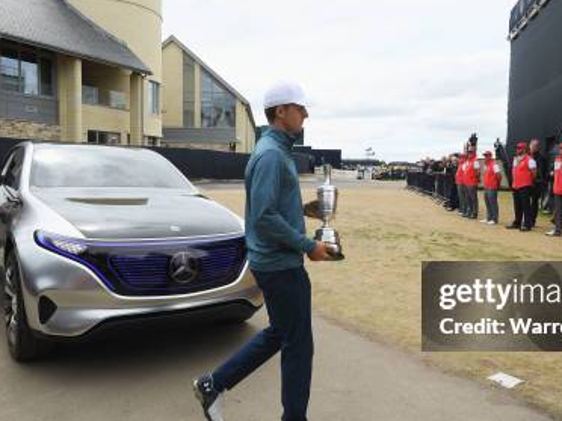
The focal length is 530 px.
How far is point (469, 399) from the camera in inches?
132

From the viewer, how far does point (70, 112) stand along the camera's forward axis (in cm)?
2879

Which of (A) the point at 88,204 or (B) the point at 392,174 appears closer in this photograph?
(A) the point at 88,204

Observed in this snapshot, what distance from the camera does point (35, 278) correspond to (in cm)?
368

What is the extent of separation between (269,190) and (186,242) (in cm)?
145

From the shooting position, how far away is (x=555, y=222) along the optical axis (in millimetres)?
10979

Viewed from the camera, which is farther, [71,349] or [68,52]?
[68,52]

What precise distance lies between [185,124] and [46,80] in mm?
16534

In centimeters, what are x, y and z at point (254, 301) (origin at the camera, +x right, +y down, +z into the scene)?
(-19, 68, 408)

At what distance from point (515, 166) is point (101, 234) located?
10.5 m

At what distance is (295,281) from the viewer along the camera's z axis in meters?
2.67

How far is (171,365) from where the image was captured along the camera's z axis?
397cm

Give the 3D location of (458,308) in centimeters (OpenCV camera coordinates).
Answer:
(156, 86, 455)

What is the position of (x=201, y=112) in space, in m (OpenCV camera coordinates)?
(-6.42, -8.11, 44.93)

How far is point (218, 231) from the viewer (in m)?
4.06

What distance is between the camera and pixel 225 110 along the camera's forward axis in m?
45.4

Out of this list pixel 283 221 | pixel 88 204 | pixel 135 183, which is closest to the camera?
pixel 283 221

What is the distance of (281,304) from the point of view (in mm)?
2669

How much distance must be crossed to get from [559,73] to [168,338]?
22.7m

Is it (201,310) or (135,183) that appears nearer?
(201,310)

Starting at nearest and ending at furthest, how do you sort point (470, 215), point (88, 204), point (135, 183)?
point (88, 204) < point (135, 183) < point (470, 215)

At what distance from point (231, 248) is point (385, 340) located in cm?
159

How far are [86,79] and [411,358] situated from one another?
32149 mm
